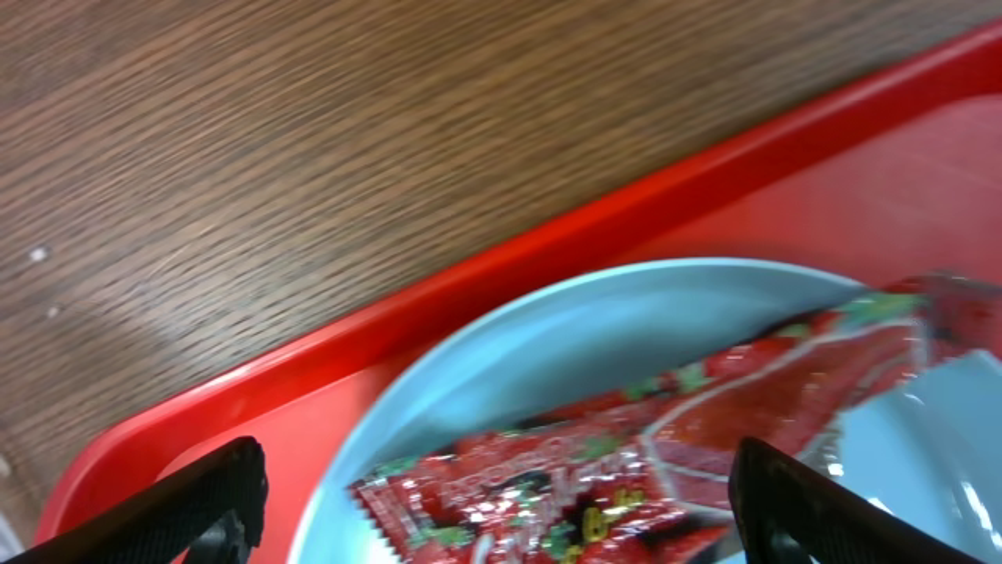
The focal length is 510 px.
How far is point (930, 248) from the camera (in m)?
0.127
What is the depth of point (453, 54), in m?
0.128
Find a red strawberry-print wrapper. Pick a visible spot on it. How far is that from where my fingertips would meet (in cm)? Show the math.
Where the fingertips would meet: pixel (496, 463), depth: about 9.5 cm
Red strawberry-print wrapper: pixel (586, 486), depth: about 12.0 cm
Ahead = object depth - fingertip depth = 12.0 - 9.5 = 2.5 cm
Right of the fingertips: about 2.1 cm
Down from the fingertips: about 1.4 cm
Total distance = sqrt(ahead^2 + right^2 + down^2) = sqrt(2.5^2 + 2.1^2 + 1.4^2) = 3.6 cm
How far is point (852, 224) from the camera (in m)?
0.126
